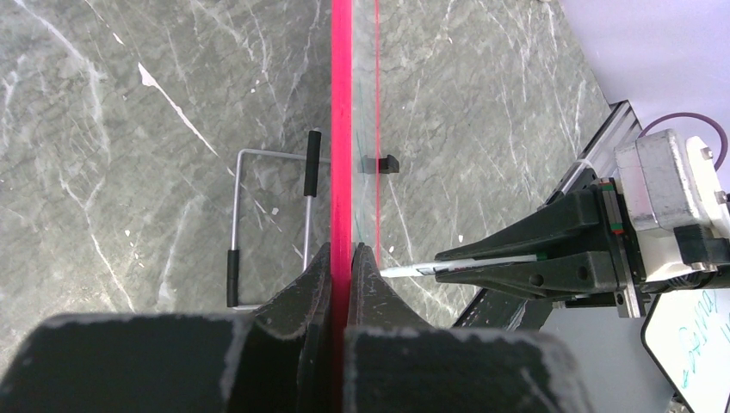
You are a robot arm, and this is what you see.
So how far away from us is the spot at 259,178 in this picture?
A: 16.7 cm
B: 3.5 cm
C: 36.6 cm
D: 7.6 cm
C
i need the depth for the spot at 499,188
A: 52.3 cm
B: 30.5 cm
A
Camera distance of the spot at 424,216?
A: 45.9 cm
B: 32.1 cm
C: 22.5 cm
D: 65.4 cm
A
what's the real distance the spot at 231,167 to the spot at 424,216
A: 8.3 cm
B: 13.8 cm
C: 23.2 cm
D: 38.8 cm
C
In this picture, how far from the camera is the spot at 225,235?
A: 34.8 cm
B: 73.8 cm
C: 156.5 cm
D: 16.4 cm
A
Tell me how far it is between the spot at 499,188 and the spot at 259,178.
A: 33.4 cm
B: 21.9 cm
A
Tell me how far into the scene the spot at 149,119 sits, measured from the camera.
A: 20.8 cm
B: 32.4 cm
B
